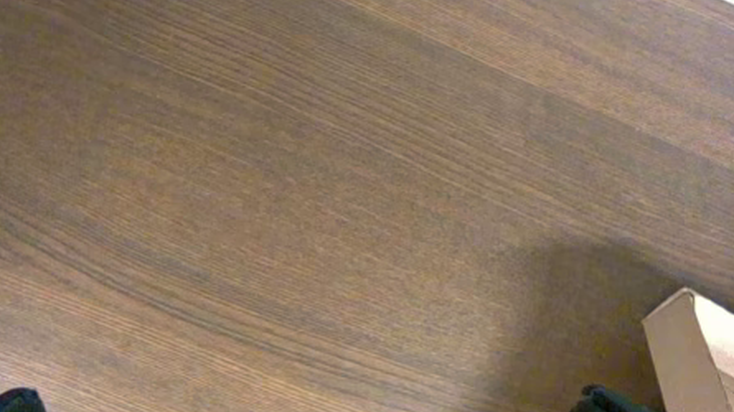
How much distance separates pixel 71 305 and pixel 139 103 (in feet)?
0.490

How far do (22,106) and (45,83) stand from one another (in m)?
0.023

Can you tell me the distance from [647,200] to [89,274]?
421 millimetres

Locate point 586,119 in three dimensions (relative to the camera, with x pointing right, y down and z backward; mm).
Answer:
(173, -69, -446)

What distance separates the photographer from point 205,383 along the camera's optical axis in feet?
1.130

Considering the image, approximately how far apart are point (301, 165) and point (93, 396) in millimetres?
210

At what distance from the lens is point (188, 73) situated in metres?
0.387

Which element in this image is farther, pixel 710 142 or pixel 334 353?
pixel 710 142

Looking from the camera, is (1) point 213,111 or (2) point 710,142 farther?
(2) point 710,142

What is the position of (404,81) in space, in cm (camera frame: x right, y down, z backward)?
(2.8, -9.6, -42.1)

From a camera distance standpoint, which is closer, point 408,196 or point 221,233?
point 221,233

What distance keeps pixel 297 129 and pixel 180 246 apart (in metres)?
0.120

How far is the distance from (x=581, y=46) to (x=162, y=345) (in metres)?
0.400

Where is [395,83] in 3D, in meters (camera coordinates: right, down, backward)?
(0.020, -0.094, -0.419)

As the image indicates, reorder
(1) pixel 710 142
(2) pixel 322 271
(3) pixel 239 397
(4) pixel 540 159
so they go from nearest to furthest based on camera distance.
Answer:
(3) pixel 239 397, (2) pixel 322 271, (4) pixel 540 159, (1) pixel 710 142

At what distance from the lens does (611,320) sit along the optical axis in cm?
41.5

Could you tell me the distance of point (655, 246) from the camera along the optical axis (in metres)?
0.435

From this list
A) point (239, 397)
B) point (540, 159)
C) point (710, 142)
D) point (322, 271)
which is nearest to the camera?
point (239, 397)

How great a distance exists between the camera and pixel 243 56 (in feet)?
1.307

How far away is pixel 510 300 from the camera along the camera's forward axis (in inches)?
15.80

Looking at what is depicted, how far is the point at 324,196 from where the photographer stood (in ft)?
1.274

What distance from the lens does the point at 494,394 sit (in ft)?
1.260

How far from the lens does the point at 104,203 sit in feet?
1.164
